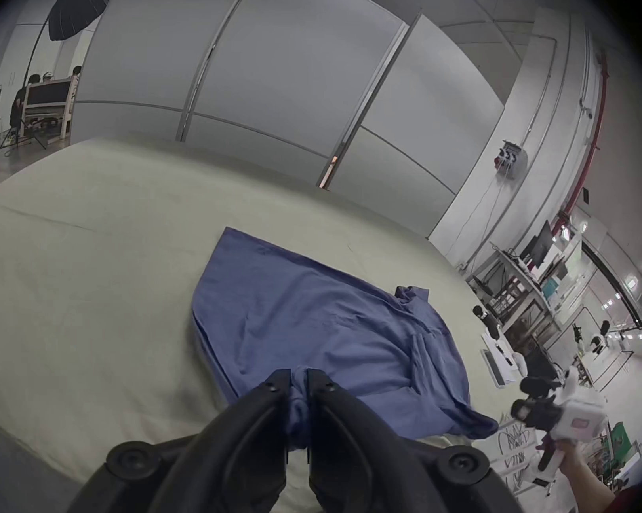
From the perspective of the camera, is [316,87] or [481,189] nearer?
[316,87]

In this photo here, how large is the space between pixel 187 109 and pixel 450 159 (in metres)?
1.98

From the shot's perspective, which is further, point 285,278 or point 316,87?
point 316,87

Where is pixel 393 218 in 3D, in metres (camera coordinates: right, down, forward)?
(0.617, -0.325, 1.853)

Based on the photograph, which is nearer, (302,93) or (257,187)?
(257,187)

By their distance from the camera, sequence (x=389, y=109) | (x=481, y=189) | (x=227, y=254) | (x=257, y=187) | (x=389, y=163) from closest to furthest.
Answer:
1. (x=227, y=254)
2. (x=257, y=187)
3. (x=389, y=109)
4. (x=389, y=163)
5. (x=481, y=189)

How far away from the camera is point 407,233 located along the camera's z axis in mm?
1260

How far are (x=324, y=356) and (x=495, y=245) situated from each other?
208.2cm

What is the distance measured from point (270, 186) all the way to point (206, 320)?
24.52 inches

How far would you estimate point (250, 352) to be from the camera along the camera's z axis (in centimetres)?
25.2

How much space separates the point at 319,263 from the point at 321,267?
1.1 cm

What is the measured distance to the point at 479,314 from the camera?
82.3 centimetres

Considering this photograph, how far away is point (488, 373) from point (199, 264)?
2.691ft

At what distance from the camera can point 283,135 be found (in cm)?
129.1

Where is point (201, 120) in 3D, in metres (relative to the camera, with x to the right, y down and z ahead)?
(-0.703, -0.855, 1.095)

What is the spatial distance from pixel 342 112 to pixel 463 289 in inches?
49.60

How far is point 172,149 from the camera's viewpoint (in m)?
0.69

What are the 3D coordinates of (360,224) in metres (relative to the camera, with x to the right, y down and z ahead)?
(0.159, -0.129, 0.901)

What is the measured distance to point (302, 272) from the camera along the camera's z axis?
433 millimetres

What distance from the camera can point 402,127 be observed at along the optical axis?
140.4 centimetres

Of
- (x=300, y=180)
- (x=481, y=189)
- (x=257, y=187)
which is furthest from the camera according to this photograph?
(x=481, y=189)

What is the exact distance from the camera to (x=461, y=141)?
153.5cm

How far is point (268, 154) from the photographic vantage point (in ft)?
4.39
